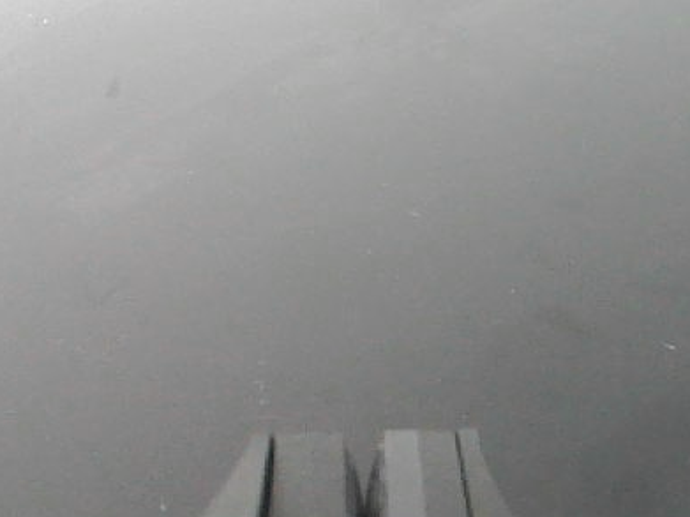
Query: Need to know the nearer one: the point at (x=143, y=352) or the point at (x=23, y=254). Reply in plain English.
Result: Looking at the point at (x=143, y=352) and the point at (x=23, y=254), what sits nearer the lens is the point at (x=143, y=352).
Query: Quick one: depth of the point at (x=71, y=149) (meters)? Reply in plain English.
Result: The point at (x=71, y=149) lies at roughly 0.484 m from the camera.
Query: The point at (x=71, y=149) and the point at (x=163, y=66): distance (meters)? Reply in plain English.
Result: The point at (x=163, y=66) lies at a distance from the point at (x=71, y=149) of about 0.098 m.
Query: Which of these two is further from the camera: the point at (x=163, y=456), the point at (x=304, y=92)? Reply in plain English.
Result: Given the point at (x=163, y=456) and the point at (x=304, y=92), the farther one from the lens is the point at (x=304, y=92).
